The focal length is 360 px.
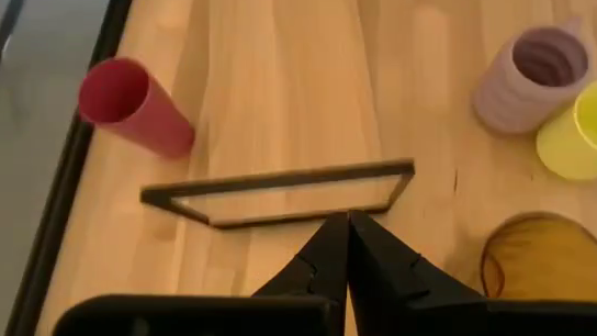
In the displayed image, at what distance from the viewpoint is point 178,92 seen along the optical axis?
19.68 inches

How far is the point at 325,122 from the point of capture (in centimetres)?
40.9

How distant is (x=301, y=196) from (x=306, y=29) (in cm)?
21.9

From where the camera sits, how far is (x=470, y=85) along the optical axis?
451 mm

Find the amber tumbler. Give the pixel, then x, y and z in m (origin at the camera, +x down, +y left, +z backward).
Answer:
(547, 259), at (0.089, -0.240, -0.330)

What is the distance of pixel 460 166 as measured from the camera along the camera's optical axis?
420 mm

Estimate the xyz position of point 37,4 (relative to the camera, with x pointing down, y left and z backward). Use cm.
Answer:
(-74.8, 119.4, -166.5)

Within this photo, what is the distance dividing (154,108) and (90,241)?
206 millimetres

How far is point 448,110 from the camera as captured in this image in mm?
444

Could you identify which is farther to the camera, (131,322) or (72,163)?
(72,163)

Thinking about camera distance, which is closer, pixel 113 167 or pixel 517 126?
pixel 517 126

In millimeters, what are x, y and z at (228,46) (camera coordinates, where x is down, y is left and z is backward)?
(-156, 89, -459)

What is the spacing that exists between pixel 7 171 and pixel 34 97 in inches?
12.63

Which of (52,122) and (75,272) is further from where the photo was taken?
(52,122)

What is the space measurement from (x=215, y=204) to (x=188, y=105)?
0.558ft

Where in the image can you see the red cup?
(134, 107)

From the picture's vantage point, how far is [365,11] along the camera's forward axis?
50.3 cm

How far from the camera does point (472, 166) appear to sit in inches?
16.48

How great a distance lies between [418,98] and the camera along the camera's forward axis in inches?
17.85
